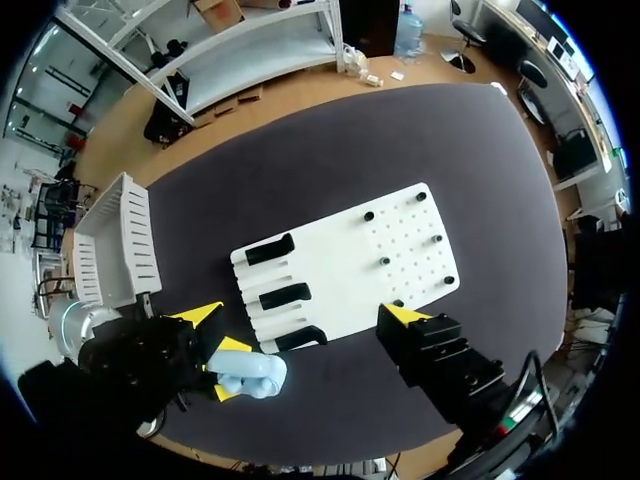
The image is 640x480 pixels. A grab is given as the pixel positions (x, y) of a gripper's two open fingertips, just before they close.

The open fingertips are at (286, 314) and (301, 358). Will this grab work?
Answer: Yes

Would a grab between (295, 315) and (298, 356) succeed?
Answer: Yes

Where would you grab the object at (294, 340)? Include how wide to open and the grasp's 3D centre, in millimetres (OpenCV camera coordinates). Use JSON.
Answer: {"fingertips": [[297, 320], [309, 348]], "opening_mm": 43, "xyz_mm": [-5, 133, 253]}

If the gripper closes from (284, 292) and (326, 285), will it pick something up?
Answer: No

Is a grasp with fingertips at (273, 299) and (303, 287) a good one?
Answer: No

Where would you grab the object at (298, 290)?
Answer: [[282, 278], [293, 309]]

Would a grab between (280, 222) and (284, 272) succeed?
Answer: Yes

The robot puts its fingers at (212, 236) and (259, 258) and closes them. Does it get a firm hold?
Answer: No

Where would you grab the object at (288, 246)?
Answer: [[269, 235], [279, 266]]

